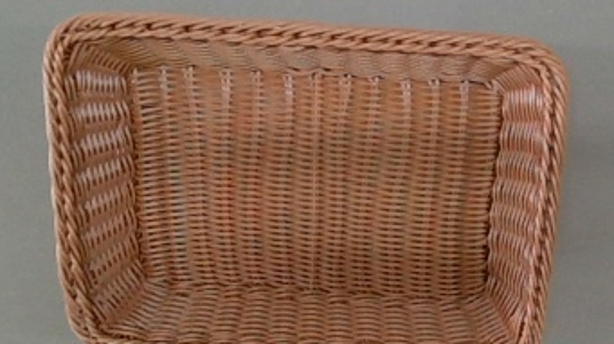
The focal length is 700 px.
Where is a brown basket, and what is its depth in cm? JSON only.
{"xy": [307, 191], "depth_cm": 52.9}
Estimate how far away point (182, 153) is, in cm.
52.0
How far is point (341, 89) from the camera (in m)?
0.507
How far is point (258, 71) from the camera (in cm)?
50.2
